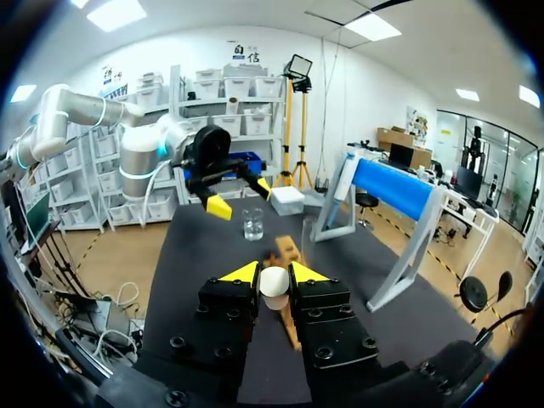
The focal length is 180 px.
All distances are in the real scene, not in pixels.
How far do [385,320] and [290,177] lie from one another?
5.951 ft

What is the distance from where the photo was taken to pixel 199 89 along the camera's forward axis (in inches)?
59.49

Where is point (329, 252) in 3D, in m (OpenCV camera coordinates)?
(0.155, 0.156, 0.489)

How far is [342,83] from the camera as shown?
2.352m

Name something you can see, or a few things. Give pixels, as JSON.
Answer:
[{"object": "pale stopper", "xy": [274, 288]}]

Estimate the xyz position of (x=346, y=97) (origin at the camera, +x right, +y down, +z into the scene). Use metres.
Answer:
(1.170, -1.693, 2.471)

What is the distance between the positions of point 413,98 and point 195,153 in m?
5.023

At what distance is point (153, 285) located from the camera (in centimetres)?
33.6

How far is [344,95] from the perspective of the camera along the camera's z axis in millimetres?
2449

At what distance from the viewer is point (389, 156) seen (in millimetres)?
1922

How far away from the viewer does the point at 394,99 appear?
2758 millimetres

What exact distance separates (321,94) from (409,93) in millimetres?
2704

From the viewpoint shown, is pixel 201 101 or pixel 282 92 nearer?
pixel 201 101

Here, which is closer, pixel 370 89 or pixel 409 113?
pixel 370 89

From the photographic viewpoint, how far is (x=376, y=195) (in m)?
0.347

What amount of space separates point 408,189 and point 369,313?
0.269 metres

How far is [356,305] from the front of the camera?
0.314 metres

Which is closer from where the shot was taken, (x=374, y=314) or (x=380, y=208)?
(x=374, y=314)
